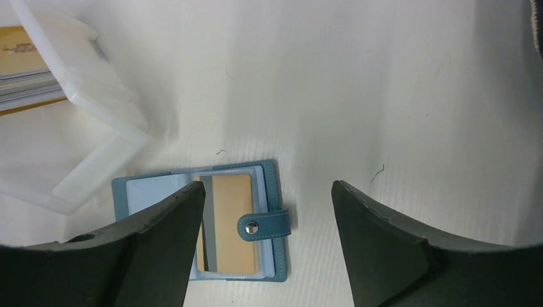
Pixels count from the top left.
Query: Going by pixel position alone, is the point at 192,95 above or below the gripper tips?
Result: Above.
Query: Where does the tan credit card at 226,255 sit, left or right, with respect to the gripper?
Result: Left.
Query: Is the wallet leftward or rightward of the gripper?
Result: Left.
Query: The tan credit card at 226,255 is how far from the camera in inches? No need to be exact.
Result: 9 inches.
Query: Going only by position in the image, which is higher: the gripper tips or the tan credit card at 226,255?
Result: The gripper tips.
